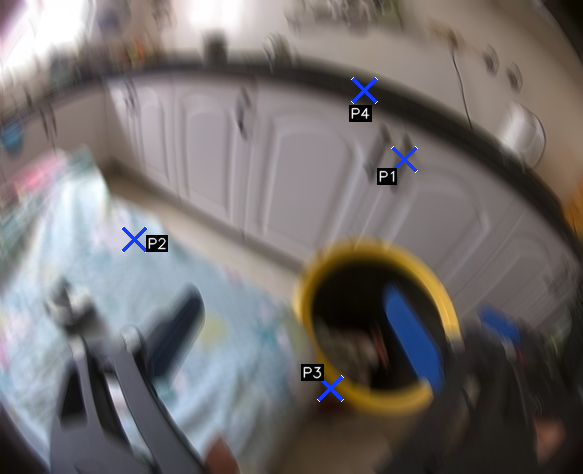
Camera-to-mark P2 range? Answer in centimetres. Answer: 22.3cm
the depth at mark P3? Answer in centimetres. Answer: 19.7cm
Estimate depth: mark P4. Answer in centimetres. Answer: 41.1cm
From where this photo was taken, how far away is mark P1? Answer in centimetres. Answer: 45.9cm
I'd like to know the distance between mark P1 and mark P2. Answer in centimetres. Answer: 54.3cm
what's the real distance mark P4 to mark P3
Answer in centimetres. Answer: 54.3cm
